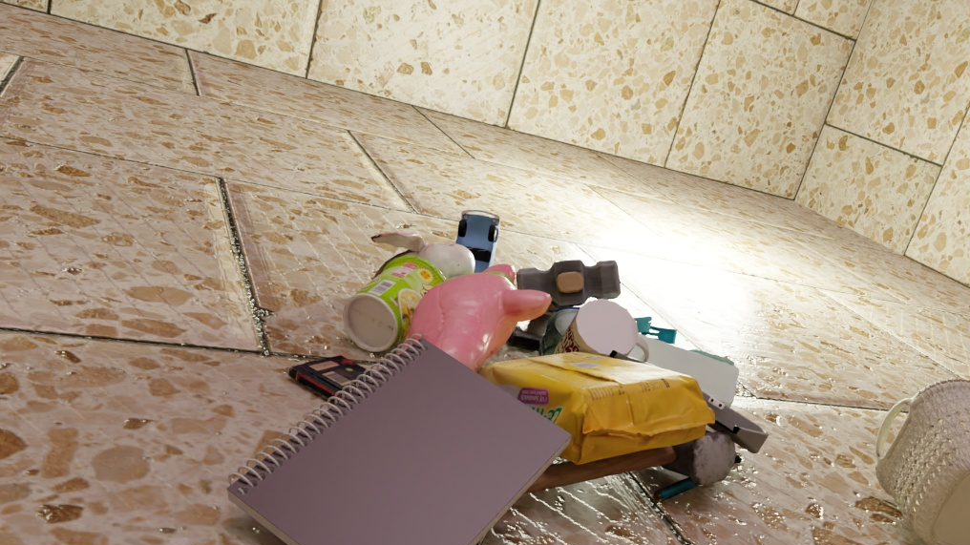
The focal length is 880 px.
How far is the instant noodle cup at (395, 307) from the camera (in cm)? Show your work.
Opposite edges: (420, 257), (358, 347)
Real size: about 12.8 cm
Size in pixels = sqrt((420 - 358)^2 + (347 - 257)^2) = 109 px
Distance from the camera = focal length * real size / size in pixels = 880 * 12.8 / 109 = 103.3 cm
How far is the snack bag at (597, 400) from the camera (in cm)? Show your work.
Opposite edges: (481, 371), (714, 420)
Real size: about 23.5 cm
Size in pixels = sqrt((714 - 481)^2 + (420 - 371)^2) = 238 px
Distance from the camera = focal length * real size / size in pixels = 880 * 23.5 / 238 = 86.9 cm
